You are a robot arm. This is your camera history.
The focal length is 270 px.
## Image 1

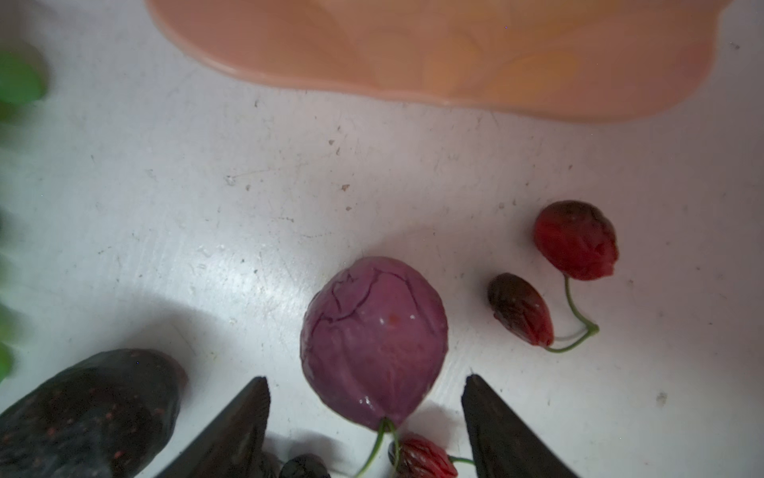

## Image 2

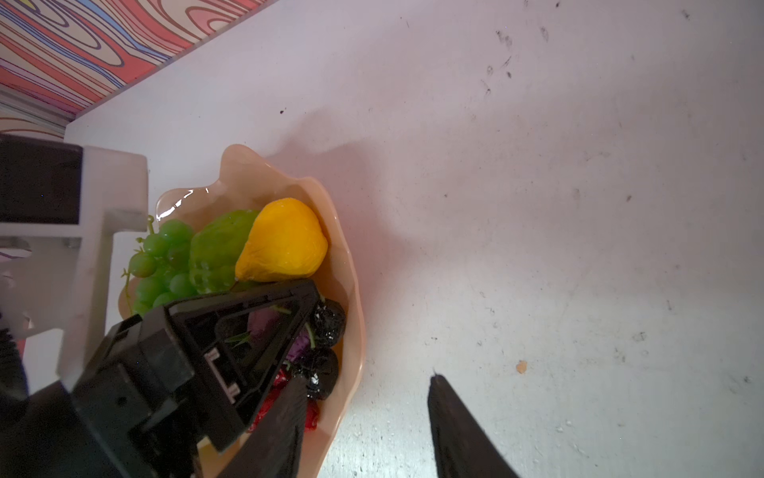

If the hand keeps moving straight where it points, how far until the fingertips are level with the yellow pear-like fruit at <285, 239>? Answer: 0.087m
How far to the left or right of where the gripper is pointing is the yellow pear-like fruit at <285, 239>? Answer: 0.050m left
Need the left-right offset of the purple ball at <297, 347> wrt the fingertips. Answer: 0.045m left
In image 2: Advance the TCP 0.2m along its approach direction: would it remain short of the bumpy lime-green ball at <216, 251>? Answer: no
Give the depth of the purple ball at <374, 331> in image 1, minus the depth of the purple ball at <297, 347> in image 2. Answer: -0.091m
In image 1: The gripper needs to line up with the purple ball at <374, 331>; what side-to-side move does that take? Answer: 0.003m right
